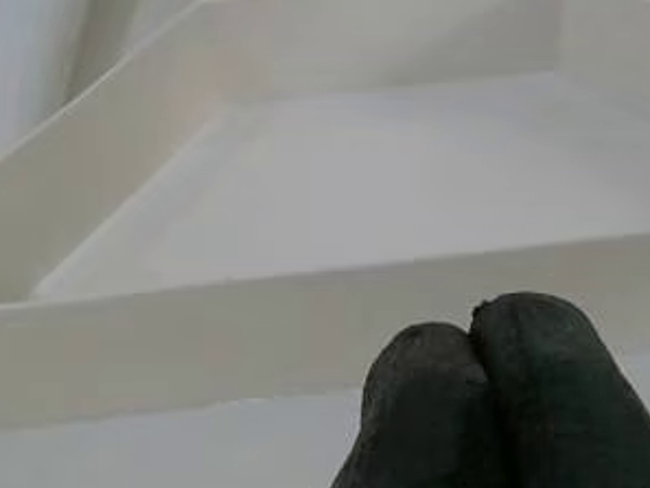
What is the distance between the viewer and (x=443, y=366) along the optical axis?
0.258 feet

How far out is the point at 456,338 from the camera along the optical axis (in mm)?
88

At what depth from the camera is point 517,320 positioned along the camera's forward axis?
0.08m

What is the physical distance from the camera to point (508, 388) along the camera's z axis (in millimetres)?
75

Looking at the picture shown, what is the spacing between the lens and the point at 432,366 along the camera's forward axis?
7.9 cm

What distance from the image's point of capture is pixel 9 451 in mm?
156

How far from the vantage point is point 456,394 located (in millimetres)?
74
